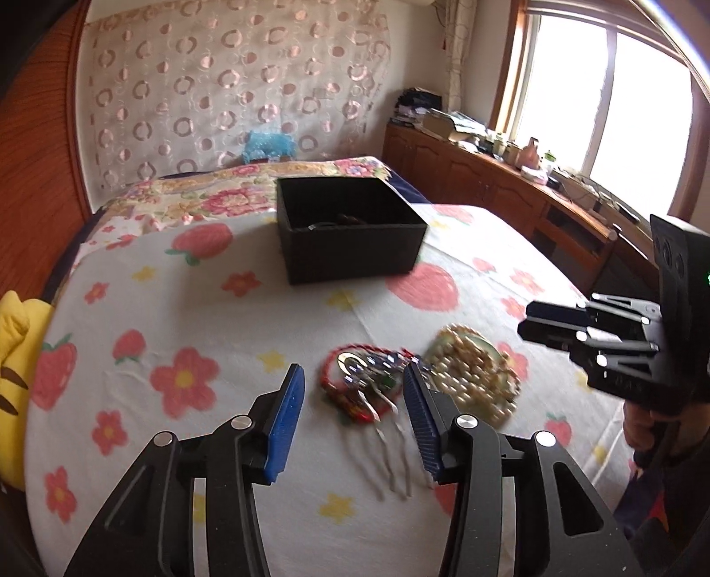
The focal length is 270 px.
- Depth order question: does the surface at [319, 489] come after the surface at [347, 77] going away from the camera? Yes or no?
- No
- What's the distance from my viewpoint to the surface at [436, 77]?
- 162.8 cm.
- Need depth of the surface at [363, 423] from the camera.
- Roughly 15.9 cm.
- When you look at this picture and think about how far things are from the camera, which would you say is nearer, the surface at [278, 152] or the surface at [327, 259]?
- The surface at [327, 259] is in front.
